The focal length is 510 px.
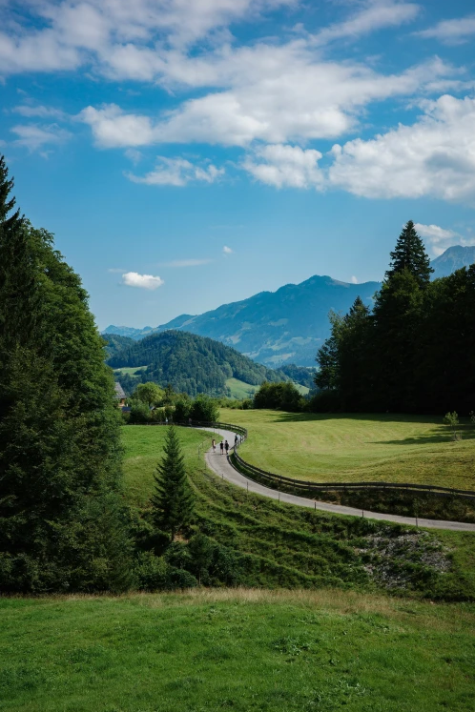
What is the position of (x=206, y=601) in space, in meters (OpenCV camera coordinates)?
(-1.16, 9.19, 18.82)

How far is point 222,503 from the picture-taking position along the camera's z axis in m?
41.2

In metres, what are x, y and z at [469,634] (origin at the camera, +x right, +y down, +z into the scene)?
(6.96, 8.35, 15.17)

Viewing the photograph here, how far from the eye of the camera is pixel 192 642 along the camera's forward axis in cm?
1387

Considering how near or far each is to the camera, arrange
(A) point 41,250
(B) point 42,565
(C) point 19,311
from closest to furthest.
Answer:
1. (B) point 42,565
2. (C) point 19,311
3. (A) point 41,250

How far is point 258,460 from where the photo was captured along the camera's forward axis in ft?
165

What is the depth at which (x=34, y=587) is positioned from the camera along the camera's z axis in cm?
2128

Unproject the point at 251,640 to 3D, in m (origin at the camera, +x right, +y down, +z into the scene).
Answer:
(0.38, 7.86, 13.95)

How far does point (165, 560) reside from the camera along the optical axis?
105ft

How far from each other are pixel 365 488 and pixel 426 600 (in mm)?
12696

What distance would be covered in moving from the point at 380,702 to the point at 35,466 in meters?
17.3

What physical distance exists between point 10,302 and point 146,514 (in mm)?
22054

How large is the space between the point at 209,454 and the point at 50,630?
44.2m

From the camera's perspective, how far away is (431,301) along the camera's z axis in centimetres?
7580

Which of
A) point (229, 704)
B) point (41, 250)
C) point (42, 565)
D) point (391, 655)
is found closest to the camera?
point (229, 704)

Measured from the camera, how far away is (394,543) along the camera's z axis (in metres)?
28.5

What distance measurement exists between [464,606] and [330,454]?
29.1 meters

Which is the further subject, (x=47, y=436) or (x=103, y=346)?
(x=103, y=346)

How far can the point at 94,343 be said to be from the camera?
129 feet

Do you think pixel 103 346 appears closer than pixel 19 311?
No

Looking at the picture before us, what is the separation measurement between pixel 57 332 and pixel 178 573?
18.0m

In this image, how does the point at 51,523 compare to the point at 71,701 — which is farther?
the point at 51,523

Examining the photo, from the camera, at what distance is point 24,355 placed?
85.1ft
